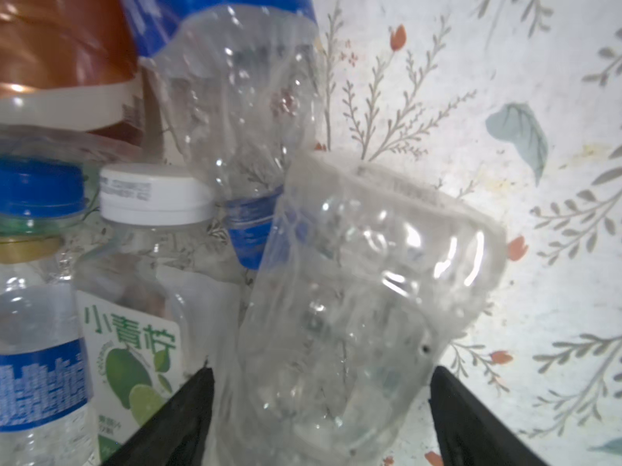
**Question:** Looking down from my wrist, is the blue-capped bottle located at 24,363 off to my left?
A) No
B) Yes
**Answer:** B) Yes

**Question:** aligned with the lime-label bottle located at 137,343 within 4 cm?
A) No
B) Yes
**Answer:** A) No

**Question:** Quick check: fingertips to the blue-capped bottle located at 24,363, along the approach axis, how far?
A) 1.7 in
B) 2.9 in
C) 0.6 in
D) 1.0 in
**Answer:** C) 0.6 in

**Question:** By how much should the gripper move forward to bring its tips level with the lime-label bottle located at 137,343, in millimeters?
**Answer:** 12 mm

